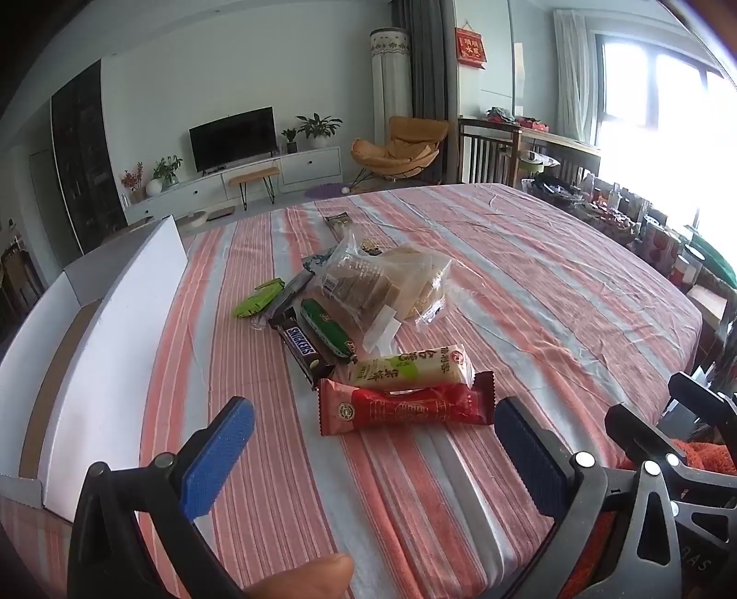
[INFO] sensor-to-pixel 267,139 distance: 221.9cm
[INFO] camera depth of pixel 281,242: 45.9cm
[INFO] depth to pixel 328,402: 19.9cm
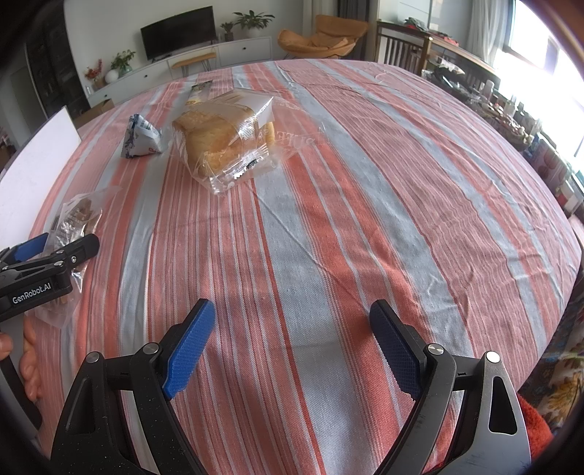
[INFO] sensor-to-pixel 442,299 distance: 11.5cm
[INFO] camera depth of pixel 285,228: 14.6cm
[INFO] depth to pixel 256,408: 8.8cm
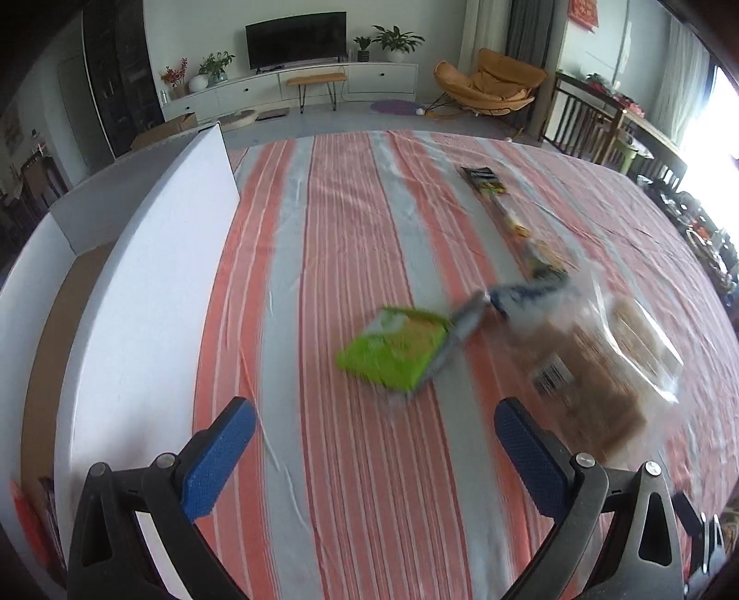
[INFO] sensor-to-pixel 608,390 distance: 11.6cm
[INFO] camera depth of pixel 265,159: 33.1cm
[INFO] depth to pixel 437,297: 20.8cm
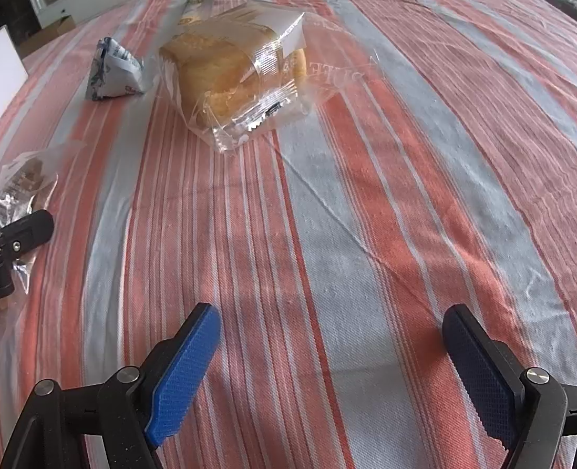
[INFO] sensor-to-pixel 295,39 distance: 15.3cm
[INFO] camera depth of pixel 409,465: 8.5cm
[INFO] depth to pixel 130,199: 16.0cm
